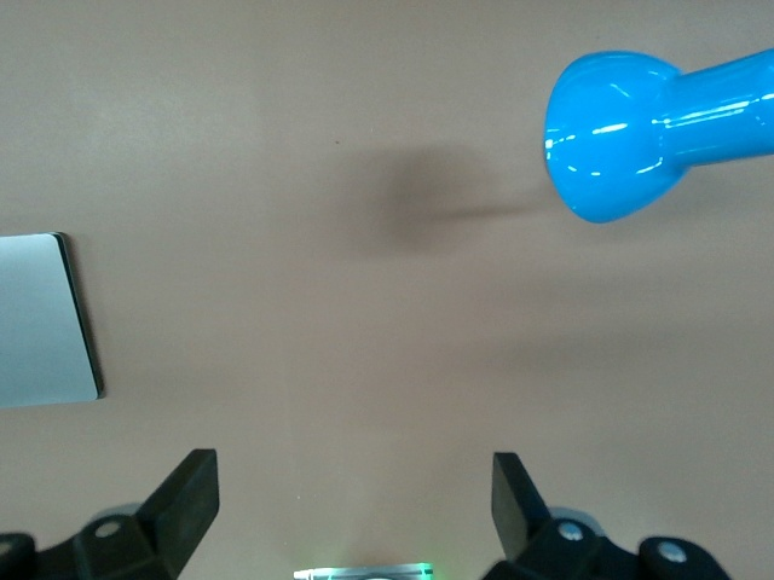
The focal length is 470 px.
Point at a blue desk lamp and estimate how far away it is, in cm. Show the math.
Location: (630, 121)
Edge pixels: (658, 60), (660, 195)
Size in the image = sqrt((660 - 658)^2 + (195 - 60)^2) = 135 px
True size ≈ 8.4 cm
Distance = focal length * true size / size in the image = 470 * 8.4 / 135 = 29.2 cm
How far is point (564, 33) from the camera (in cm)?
51.2
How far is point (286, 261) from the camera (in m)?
0.56
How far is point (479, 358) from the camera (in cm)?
59.6
